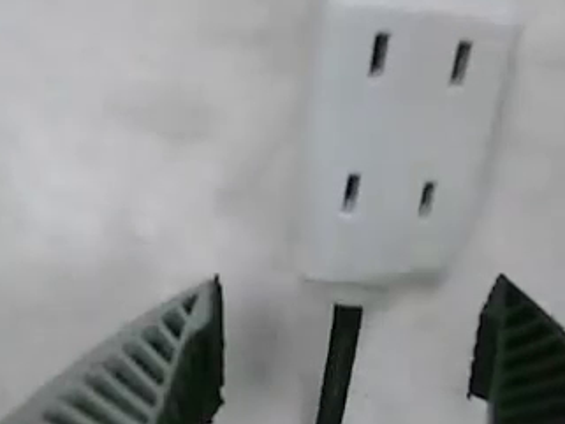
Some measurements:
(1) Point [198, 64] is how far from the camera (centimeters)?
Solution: 11.9 cm
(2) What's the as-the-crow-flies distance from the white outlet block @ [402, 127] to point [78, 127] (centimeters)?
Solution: 5.1 cm
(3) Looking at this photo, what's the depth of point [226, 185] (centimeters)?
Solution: 13.1 cm
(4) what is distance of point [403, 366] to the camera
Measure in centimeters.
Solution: 15.5 cm
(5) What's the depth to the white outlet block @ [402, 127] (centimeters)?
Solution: 12.6 cm
